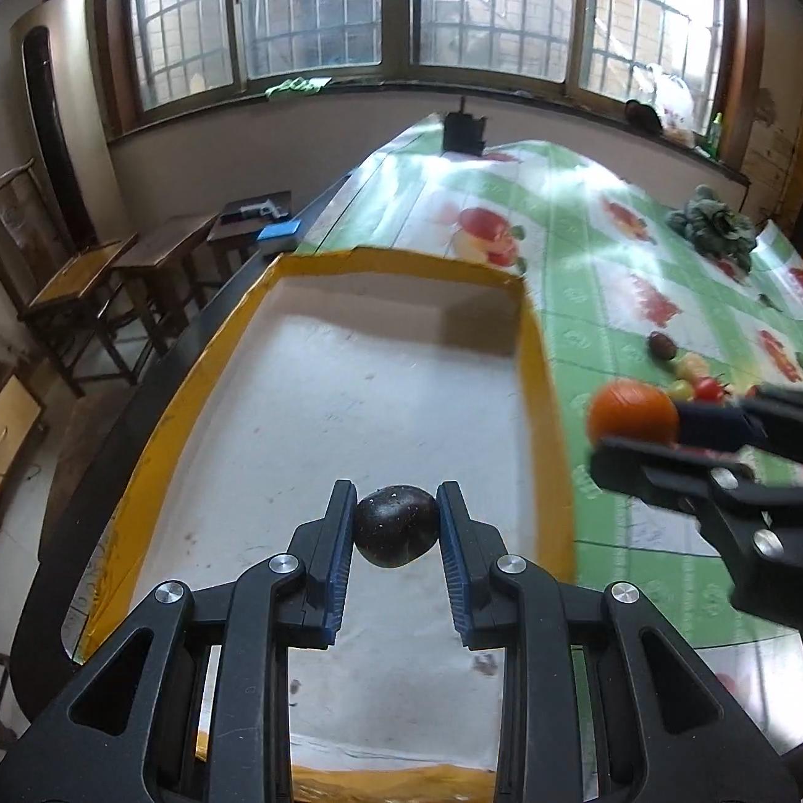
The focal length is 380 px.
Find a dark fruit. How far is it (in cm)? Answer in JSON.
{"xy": [397, 522], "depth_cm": 10.4}
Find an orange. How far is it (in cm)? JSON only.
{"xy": [627, 408], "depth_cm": 10.9}
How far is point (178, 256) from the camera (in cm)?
100.0
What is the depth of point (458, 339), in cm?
26.2
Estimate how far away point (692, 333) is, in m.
0.287
